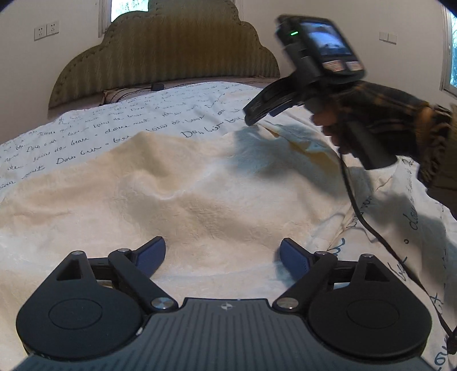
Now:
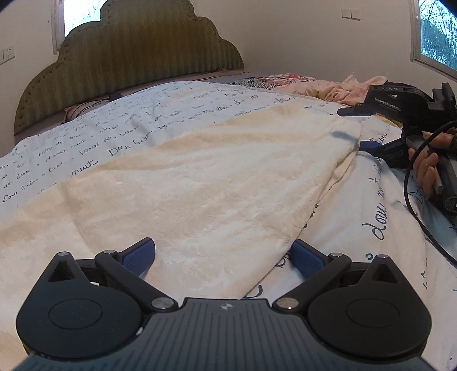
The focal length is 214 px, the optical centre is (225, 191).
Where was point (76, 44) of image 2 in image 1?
[122, 30]
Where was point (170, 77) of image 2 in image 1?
[210, 76]
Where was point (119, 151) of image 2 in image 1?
[194, 135]
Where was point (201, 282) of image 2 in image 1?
[306, 241]
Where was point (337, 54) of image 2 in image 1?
[371, 75]
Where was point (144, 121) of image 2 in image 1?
[209, 112]
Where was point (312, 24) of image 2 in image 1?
[350, 43]
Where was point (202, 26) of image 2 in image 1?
[245, 31]
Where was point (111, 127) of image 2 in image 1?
[174, 112]
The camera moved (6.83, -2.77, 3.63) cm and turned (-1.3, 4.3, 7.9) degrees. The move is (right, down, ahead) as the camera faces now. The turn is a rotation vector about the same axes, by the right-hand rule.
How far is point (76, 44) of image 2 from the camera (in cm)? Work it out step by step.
In image 1: (122, 30)
Lens distortion: too large to triangulate
Depth ≈ 83.1 cm
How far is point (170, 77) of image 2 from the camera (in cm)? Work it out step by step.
In image 1: (210, 76)
Lens distortion: too large to triangulate
Depth ≈ 149.5 cm
